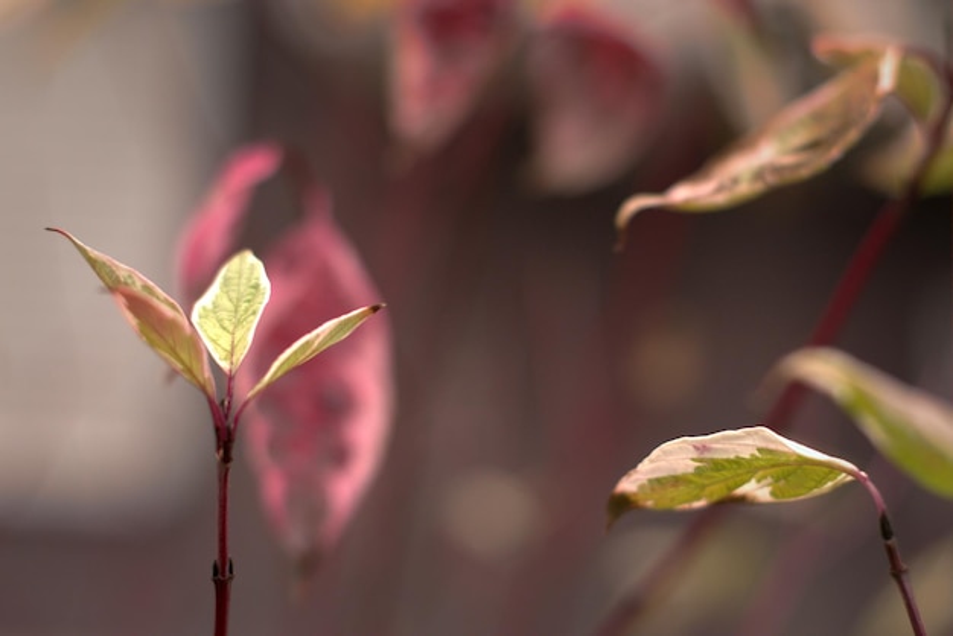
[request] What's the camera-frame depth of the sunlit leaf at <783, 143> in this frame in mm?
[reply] 333 millimetres
